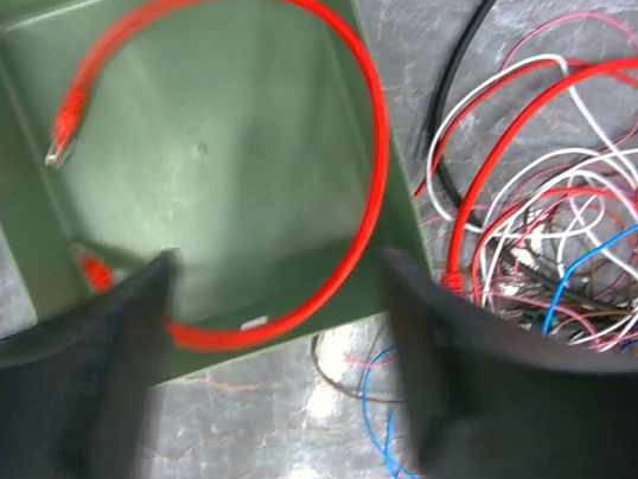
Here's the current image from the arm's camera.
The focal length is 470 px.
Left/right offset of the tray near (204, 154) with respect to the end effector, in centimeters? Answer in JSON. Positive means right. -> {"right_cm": -4.1}
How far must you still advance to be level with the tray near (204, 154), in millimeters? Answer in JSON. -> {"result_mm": 108}
